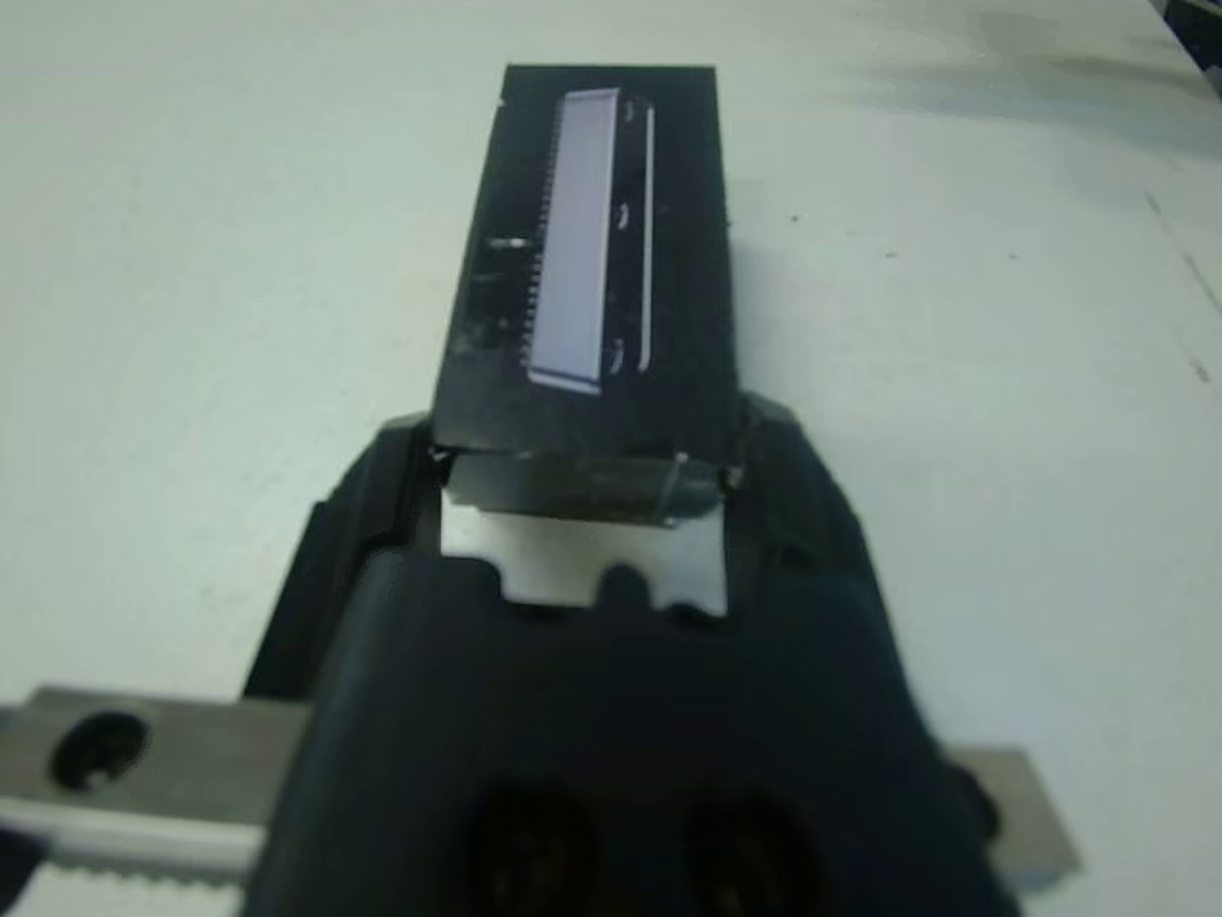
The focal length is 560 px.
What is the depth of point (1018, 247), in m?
0.169
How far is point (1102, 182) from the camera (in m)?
0.180
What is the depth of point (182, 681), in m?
0.124
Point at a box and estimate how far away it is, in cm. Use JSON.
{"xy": [587, 396], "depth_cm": 9.6}
